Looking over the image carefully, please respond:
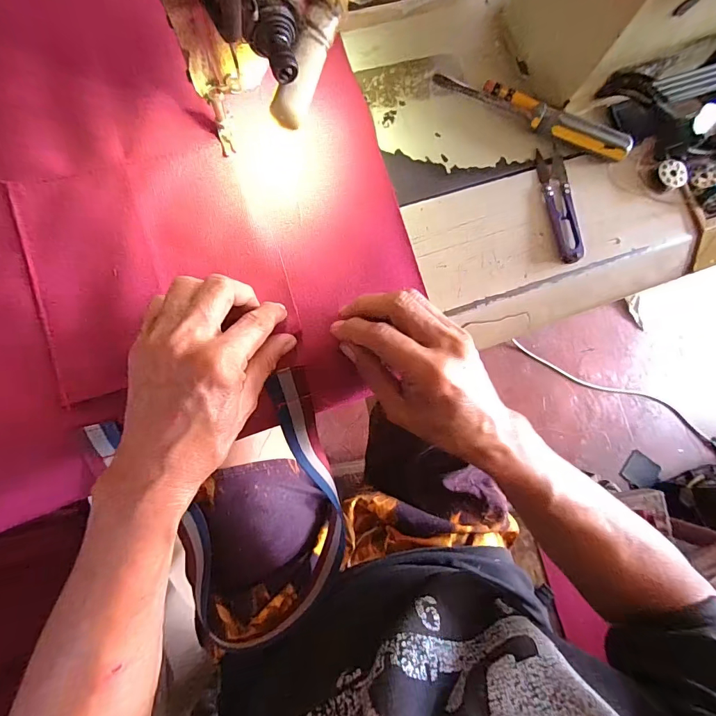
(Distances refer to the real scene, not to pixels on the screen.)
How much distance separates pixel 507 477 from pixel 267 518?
0.237 m

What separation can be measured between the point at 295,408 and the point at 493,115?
297mm

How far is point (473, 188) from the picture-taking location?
1.071 feet

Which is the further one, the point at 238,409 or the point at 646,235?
the point at 646,235

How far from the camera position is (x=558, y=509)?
284 millimetres

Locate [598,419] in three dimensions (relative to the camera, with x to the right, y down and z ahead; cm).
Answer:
(68.6, 17.6, 113.4)

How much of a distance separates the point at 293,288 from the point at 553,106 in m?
0.276

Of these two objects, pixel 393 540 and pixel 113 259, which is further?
pixel 393 540

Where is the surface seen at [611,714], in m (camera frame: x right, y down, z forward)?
(0.138, 0.195, 0.217)

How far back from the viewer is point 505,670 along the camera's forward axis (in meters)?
0.252

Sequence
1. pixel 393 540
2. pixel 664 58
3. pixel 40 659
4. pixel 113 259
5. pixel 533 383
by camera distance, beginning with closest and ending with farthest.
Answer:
pixel 40 659
pixel 113 259
pixel 664 58
pixel 393 540
pixel 533 383

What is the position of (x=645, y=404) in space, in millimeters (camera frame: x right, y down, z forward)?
(842, 135, 1164)

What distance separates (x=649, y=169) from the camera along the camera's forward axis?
1.137 feet

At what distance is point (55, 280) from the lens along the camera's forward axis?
0.278m

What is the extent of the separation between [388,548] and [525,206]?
1.186 ft

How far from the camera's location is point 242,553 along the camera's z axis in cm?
37.8

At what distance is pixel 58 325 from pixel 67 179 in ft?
0.352

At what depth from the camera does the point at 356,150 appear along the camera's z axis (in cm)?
31.7

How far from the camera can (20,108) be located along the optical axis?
0.963 ft

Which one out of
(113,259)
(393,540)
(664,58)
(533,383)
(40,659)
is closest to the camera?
(40,659)

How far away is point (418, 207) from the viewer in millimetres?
320

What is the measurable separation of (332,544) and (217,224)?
0.298 m

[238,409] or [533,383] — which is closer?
[238,409]
